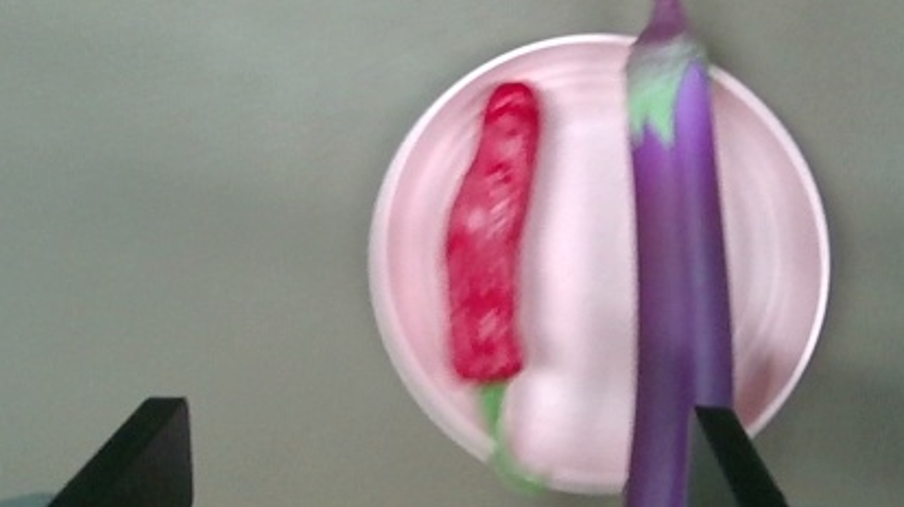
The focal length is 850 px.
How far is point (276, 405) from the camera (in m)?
0.427
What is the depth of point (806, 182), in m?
0.356
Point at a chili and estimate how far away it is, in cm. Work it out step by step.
Position in the image: (492, 234)
Edge pixels: (487, 426), (496, 87)
Apparent size = sqrt((496 - 487)^2 + (426 - 87)^2) = 339 px
Actual size ≈ 15.4 cm
Distance from the camera = focal length * actual size / apparent size = 850 * 15.4 / 339 = 38.6 cm
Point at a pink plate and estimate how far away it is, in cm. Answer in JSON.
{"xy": [575, 256], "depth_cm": 39.8}
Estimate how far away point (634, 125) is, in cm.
33.8
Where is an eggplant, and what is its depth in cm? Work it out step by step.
Position in the image: (680, 278)
Edge pixels: (639, 287), (729, 287)
Apparent size = 729 - 639 = 90 px
Actual size ≈ 3.5 cm
Distance from the camera = focal length * actual size / apparent size = 850 * 3.5 / 90 = 33.1 cm
